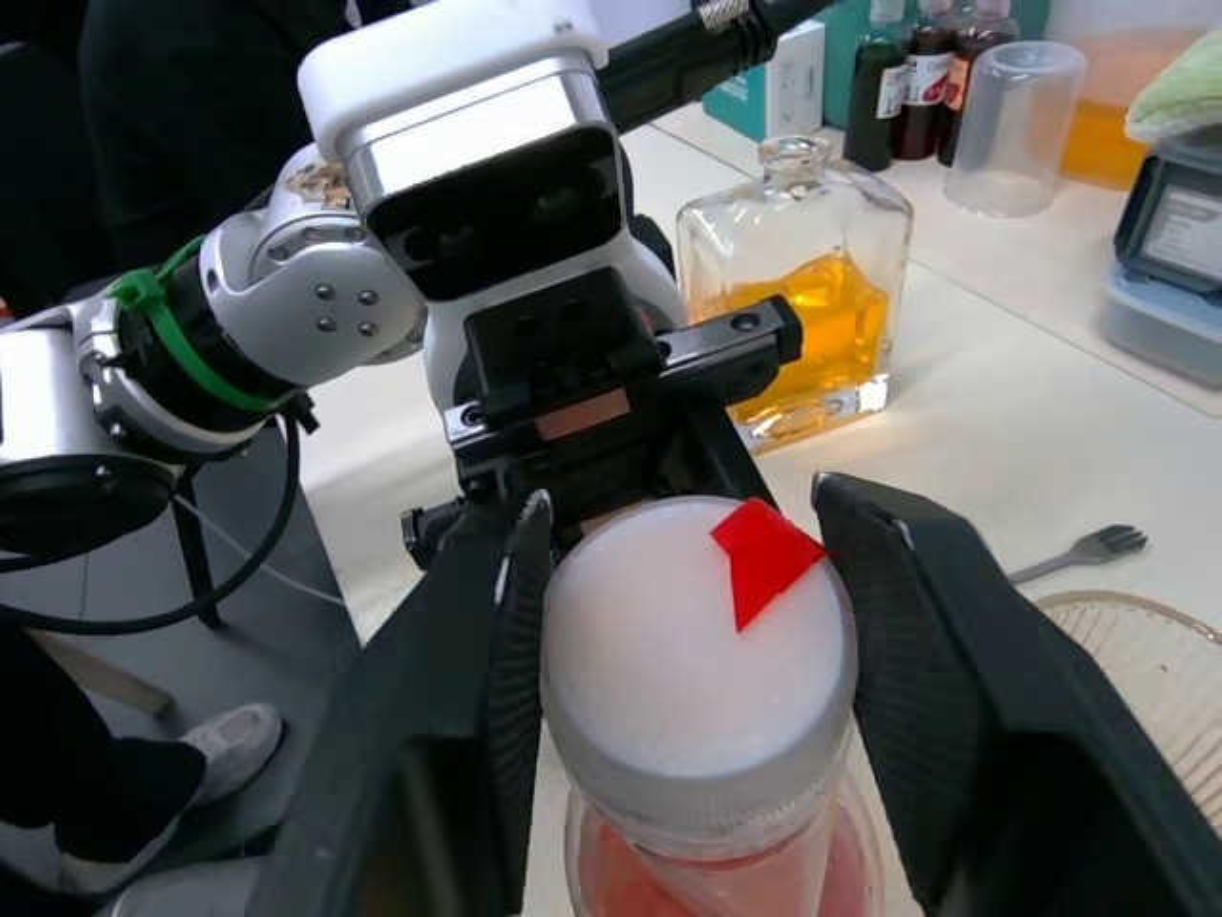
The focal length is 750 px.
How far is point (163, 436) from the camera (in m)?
0.237
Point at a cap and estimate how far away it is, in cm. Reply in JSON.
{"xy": [701, 730], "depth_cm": 7.5}
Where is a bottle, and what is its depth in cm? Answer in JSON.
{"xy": [881, 65], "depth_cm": 51.9}
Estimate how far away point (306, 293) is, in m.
0.204
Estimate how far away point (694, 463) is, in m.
0.150
